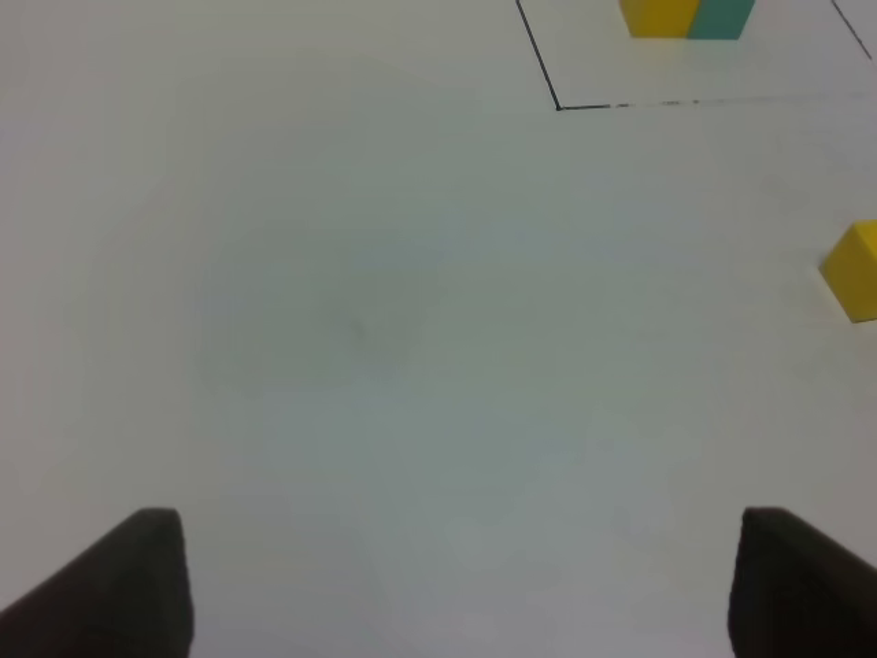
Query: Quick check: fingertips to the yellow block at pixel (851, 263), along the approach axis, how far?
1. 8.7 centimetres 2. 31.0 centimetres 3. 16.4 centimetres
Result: 2. 31.0 centimetres
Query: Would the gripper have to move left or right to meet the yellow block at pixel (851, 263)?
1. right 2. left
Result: 1. right
